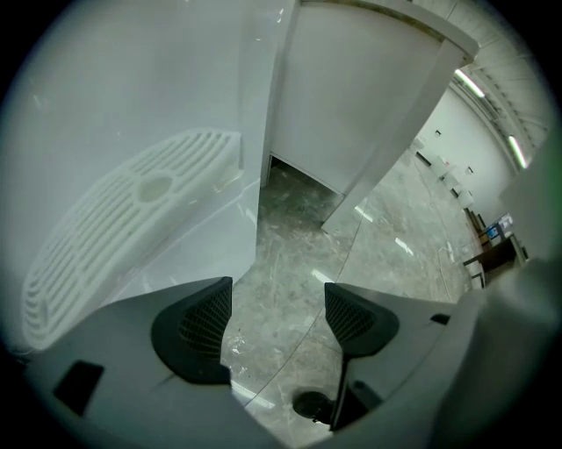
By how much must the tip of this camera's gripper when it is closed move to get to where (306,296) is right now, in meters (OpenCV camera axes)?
(0.087, 0.227, 0.341)

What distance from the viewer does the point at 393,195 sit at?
98.5 cm

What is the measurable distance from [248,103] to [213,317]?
14.8 centimetres

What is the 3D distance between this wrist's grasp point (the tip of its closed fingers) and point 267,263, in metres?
0.40

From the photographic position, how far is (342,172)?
0.41 meters

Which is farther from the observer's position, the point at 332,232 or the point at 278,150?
the point at 332,232

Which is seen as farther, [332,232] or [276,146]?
[332,232]

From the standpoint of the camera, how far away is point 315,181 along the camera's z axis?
813mm

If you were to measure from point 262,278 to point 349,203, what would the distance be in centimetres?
42.1

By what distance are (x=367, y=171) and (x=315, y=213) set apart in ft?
1.17

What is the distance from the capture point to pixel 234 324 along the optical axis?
36.0 cm

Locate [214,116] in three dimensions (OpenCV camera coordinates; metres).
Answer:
(-0.045, -0.072, 0.070)

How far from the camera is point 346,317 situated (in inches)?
2.38

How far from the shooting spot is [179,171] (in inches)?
2.39

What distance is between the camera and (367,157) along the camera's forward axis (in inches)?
12.76

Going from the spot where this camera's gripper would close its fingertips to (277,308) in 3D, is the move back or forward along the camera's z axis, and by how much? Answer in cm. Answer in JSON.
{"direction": "forward", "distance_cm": 30.4}

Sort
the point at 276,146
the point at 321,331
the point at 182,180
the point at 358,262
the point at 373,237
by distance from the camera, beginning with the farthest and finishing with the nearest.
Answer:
1. the point at 373,237
2. the point at 358,262
3. the point at 276,146
4. the point at 321,331
5. the point at 182,180

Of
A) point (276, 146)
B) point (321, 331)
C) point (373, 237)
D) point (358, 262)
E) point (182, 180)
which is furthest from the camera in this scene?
point (373, 237)

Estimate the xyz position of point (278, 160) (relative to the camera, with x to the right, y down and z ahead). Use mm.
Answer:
(-16, -403, 820)

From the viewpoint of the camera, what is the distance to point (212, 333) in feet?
0.21

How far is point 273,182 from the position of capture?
0.73m

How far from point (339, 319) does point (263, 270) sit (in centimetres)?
44.0

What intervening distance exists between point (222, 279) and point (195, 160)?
8.0 cm

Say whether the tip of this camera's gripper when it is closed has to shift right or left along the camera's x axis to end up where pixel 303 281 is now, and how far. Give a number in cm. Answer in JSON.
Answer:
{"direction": "right", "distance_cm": 7.7}

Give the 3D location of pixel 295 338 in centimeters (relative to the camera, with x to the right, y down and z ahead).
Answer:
(4.8, 39.9, 36.7)

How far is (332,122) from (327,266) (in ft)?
1.72

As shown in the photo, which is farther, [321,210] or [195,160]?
[321,210]
